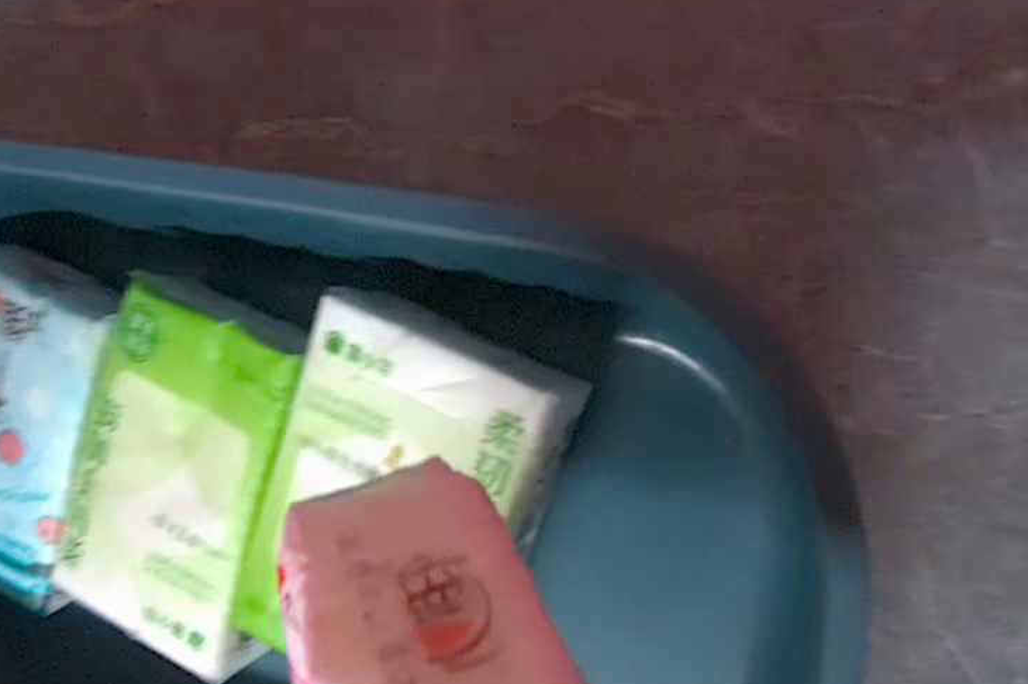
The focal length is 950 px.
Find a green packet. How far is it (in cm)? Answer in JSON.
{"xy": [202, 362], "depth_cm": 20.7}
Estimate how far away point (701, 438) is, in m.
0.19
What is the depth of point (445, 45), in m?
0.22
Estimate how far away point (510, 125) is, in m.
0.21
